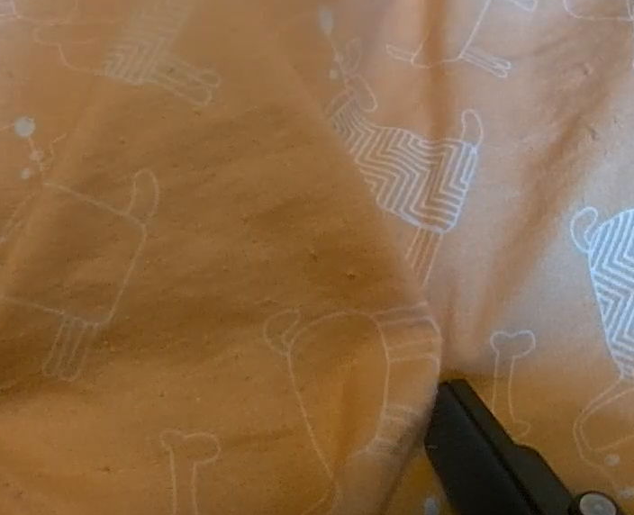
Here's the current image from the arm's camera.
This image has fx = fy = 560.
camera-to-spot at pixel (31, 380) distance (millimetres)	78
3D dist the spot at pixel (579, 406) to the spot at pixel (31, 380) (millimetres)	102
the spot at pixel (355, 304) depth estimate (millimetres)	93
